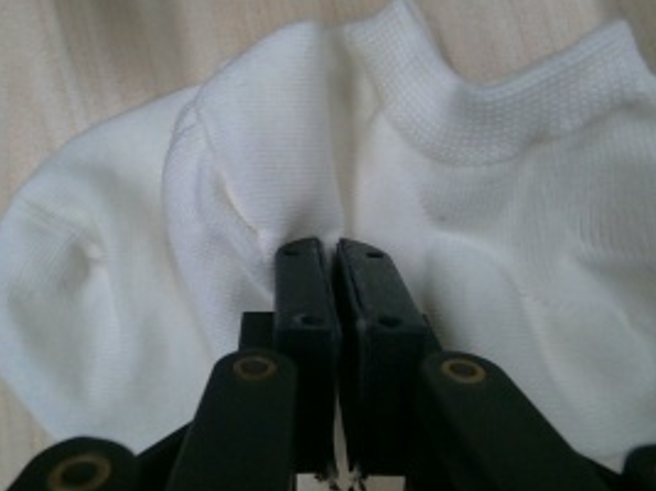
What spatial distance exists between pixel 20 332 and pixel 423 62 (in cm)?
11.1

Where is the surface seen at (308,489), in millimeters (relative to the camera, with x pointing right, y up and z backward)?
(-4, -53, -117)

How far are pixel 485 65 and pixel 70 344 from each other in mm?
115

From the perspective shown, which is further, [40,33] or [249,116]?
[40,33]

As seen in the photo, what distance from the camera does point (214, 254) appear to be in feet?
0.30

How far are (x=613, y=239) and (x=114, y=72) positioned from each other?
115mm

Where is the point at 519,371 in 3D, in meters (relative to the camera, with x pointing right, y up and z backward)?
(0.032, -0.022, -0.095)

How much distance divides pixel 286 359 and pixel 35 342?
0.09 meters

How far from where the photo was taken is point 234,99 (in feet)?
0.28

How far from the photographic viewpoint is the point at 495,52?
12.1 cm

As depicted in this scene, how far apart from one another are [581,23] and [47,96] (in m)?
0.12

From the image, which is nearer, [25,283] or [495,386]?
[495,386]

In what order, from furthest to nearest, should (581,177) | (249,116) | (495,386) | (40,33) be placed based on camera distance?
1. (40,33)
2. (581,177)
3. (249,116)
4. (495,386)

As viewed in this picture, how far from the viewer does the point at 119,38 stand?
12.7cm

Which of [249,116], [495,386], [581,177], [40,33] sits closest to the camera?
[495,386]

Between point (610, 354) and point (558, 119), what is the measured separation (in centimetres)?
4.4

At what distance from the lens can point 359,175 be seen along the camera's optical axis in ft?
0.34

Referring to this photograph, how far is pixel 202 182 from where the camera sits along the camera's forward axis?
8.9 cm

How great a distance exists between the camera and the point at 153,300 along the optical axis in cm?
12.2

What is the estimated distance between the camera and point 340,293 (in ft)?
0.28

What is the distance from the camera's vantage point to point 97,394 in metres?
0.12

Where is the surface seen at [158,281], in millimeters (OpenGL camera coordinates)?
(-40, -8, -122)

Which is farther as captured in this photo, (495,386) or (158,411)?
(158,411)
